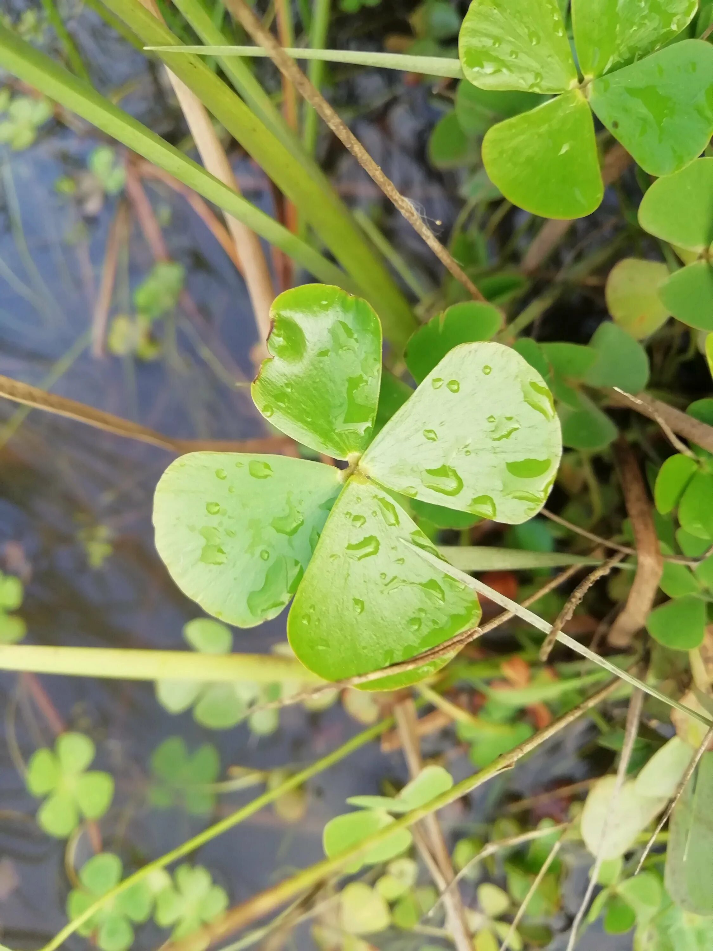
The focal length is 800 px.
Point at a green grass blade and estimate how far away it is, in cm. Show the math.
Location: (342, 56)
Edge pixels: (145, 48), (462, 70)
Apparent span = √((462 − 145)² + (70 − 48)²) = 318 px
Real span ≈ 3.3 cm
Distance from the camera = focal length × real span ÷ apparent span = 800 × 3.3 ÷ 318 = 8.3 cm
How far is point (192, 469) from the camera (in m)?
0.09
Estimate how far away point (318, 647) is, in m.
0.09
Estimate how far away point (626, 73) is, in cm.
8.8
